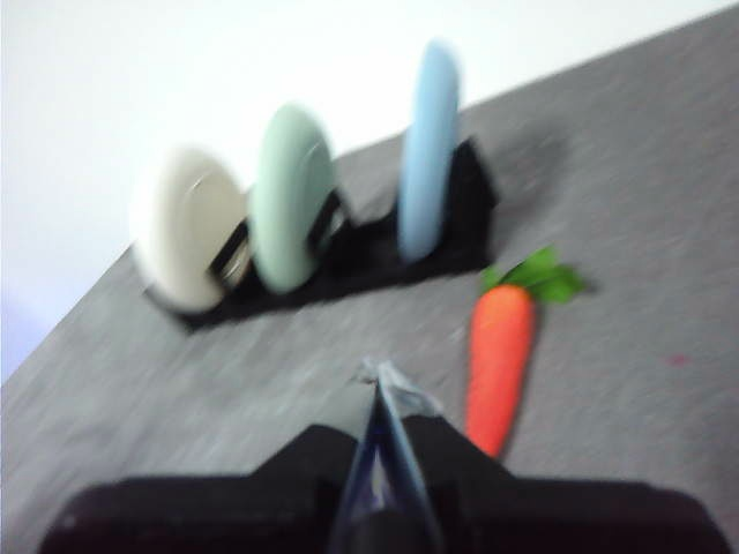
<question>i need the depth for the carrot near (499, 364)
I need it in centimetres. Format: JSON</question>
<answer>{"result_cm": 34.5}</answer>
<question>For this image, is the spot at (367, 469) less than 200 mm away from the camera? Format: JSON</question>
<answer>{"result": true}</answer>
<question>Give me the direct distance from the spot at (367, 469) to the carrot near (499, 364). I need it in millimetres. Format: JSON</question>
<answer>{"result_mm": 253}</answer>
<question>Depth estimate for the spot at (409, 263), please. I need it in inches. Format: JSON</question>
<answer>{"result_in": 19.4}</answer>
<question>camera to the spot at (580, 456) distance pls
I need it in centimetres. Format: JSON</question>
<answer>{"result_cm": 30.4}</answer>
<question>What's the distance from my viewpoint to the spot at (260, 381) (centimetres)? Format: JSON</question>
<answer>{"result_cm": 50.3}</answer>
